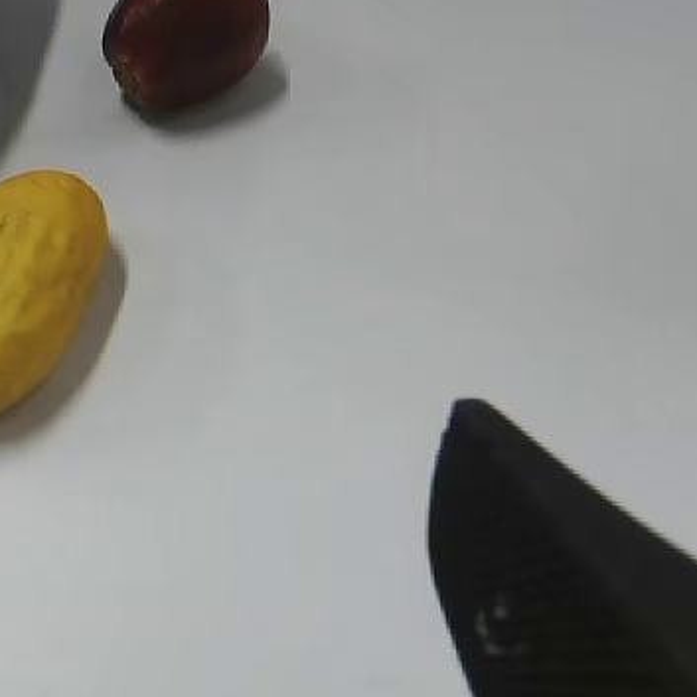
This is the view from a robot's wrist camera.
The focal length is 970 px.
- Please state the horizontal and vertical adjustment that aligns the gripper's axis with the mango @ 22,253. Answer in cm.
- left 6.2 cm and down 6.6 cm
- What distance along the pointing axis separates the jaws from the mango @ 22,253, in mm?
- ~238 mm
